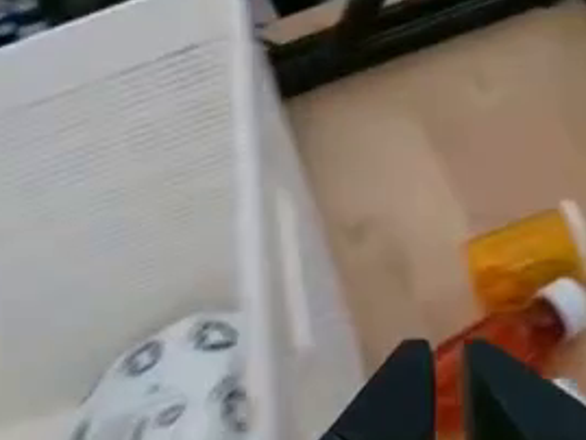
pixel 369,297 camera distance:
44 centimetres
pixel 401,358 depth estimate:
10 centimetres
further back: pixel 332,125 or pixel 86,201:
pixel 332,125
